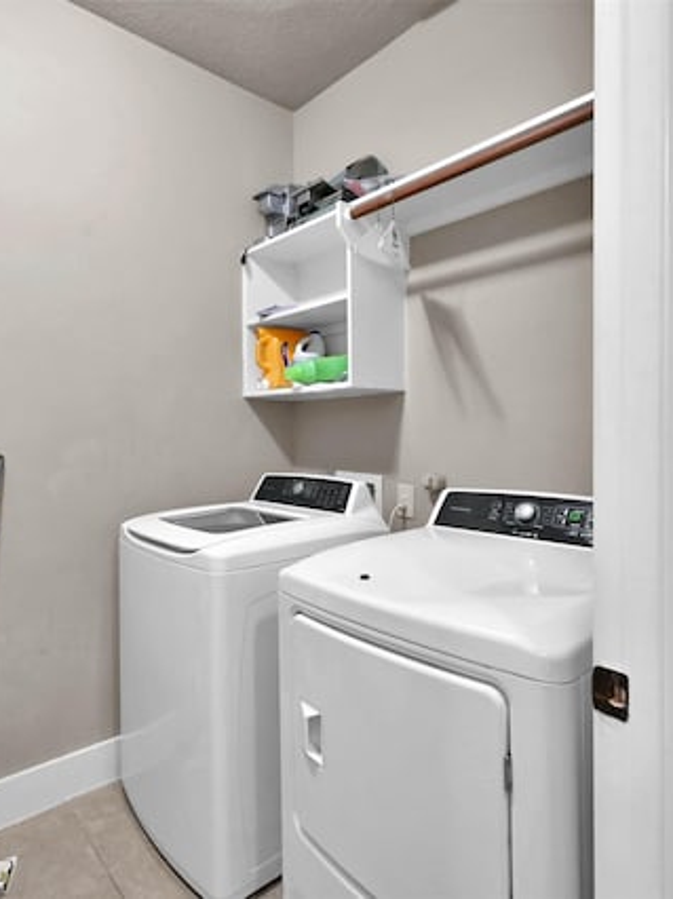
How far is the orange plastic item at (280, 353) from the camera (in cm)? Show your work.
Opposite edges: (280, 326), (280, 388)
Actual span ~ 25.5 cm
Span in pixels = 388 - 326 = 62 px
Focal length ~ 540 px
Distance = focal length * actual span / span in pixels = 540 * 25.5 / 62 = 222.1 cm
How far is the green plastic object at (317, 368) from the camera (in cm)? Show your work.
Opposite edges: (285, 373), (348, 368)
Actual span ~ 23.2 cm
Span in pixels = sqrt((348 - 285)**2 + (373 - 368)**2) = 63 px
Distance = focal length * actual span / span in pixels = 540 * 23.2 / 63 = 198.9 cm
